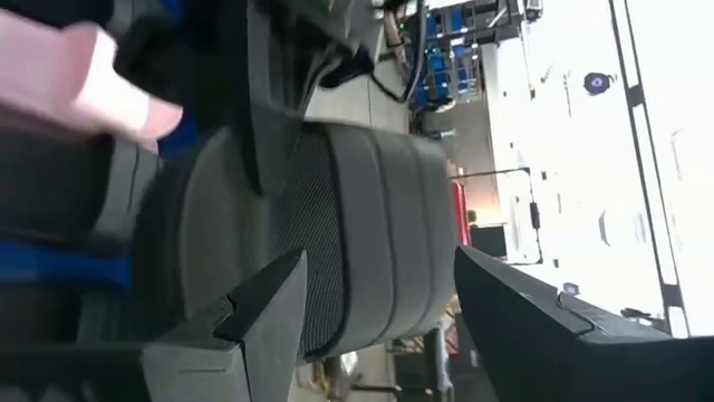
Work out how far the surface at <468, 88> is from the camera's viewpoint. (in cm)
438.4
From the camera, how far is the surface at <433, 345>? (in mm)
2732
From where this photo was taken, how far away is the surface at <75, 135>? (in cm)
36.7
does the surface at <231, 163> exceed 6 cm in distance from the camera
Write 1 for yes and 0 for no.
1
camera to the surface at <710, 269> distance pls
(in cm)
292.6
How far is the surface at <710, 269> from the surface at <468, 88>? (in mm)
2831
